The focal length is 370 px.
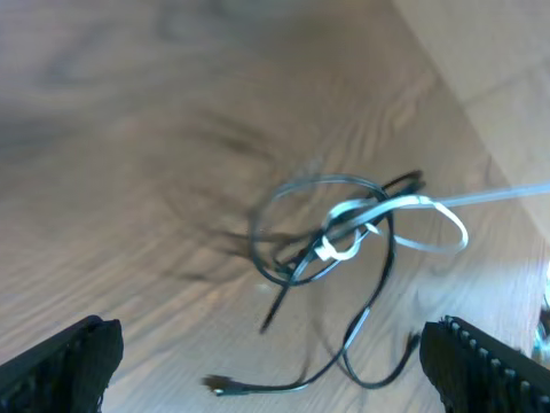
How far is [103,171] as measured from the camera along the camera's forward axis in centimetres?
31.8

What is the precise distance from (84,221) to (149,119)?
0.118 m

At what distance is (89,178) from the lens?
0.310 m

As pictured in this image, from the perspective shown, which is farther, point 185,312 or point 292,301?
point 292,301

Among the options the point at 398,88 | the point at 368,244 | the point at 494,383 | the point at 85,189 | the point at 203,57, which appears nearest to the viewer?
the point at 494,383

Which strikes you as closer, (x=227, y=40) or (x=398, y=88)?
(x=227, y=40)

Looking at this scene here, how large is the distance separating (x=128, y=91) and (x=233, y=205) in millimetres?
149

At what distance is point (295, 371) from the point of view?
1.195 ft

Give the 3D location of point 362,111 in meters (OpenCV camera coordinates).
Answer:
(0.134, -0.145, 0.571)

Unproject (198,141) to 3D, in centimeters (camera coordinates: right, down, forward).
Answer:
(-7.9, -6.7, 38.4)

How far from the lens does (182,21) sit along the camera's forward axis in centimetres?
42.2

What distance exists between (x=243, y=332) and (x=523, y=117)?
0.705 meters

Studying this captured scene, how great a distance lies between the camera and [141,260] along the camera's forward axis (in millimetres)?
313

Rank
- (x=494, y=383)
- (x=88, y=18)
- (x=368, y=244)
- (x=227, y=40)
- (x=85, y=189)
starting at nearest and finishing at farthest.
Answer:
(x=494, y=383) → (x=85, y=189) → (x=88, y=18) → (x=227, y=40) → (x=368, y=244)

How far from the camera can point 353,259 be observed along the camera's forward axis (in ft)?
1.507

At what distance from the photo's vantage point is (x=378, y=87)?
62.0 cm

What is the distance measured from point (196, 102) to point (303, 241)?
191 millimetres

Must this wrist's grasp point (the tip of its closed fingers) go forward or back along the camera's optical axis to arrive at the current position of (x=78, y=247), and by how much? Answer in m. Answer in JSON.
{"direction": "forward", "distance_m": 0.193}

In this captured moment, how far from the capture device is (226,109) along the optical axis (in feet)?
1.370

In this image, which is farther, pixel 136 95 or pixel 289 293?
pixel 289 293

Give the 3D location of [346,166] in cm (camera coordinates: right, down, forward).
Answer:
(9.7, -5.4, 50.7)

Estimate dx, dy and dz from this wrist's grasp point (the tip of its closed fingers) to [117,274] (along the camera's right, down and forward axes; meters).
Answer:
(-0.126, 0.021, 0.204)

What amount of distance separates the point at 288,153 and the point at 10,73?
0.919ft

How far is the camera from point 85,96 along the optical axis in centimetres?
32.9

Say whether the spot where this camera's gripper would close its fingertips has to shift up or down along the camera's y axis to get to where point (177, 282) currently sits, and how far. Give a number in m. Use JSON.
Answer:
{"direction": "down", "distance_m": 0.033}

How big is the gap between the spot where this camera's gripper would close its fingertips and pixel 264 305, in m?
0.280

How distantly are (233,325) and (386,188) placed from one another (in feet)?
1.037
